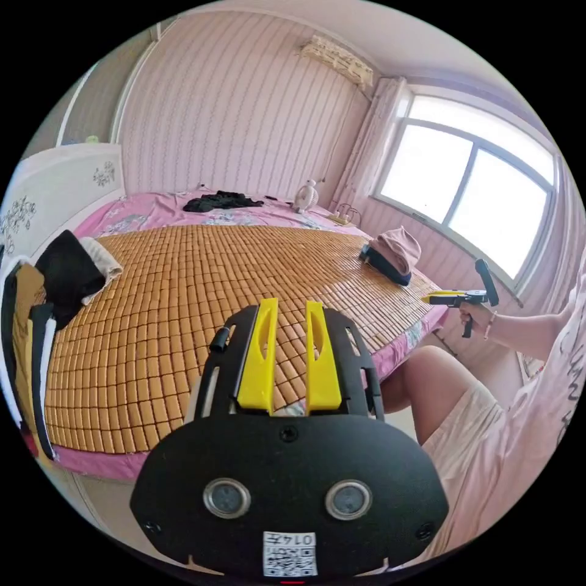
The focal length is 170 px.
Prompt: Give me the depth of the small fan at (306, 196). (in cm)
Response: Approximately 150.5 centimetres.

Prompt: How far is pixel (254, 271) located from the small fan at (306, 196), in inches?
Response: It's about 50.2 inches.

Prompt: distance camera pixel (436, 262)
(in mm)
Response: Roughly 1654 millimetres.

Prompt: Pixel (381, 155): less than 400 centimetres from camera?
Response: yes

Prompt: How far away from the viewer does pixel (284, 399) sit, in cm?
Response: Close to 30.7 centimetres.

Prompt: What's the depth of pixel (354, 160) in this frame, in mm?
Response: It's about 2069 millimetres away.

